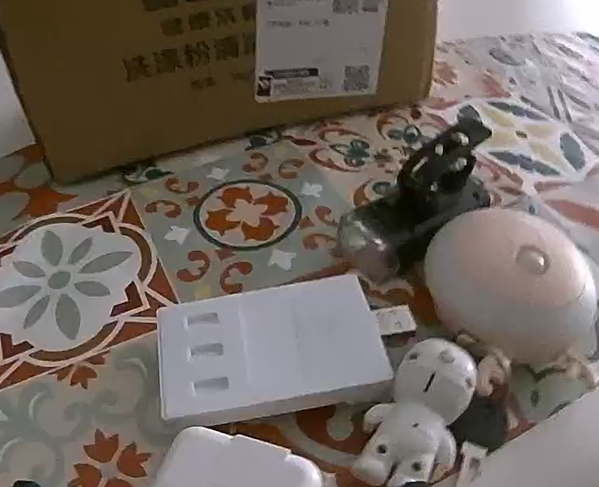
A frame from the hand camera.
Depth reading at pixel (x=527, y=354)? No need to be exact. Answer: 17 centimeters.
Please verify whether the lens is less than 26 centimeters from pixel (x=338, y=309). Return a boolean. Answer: True
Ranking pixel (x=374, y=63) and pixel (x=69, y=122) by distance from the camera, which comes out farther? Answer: Pixel (x=374, y=63).
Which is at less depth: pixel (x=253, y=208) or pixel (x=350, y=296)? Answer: Pixel (x=350, y=296).
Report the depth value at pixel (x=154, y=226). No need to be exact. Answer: 25 centimeters.
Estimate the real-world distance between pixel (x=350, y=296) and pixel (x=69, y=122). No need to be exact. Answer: 17 centimeters.
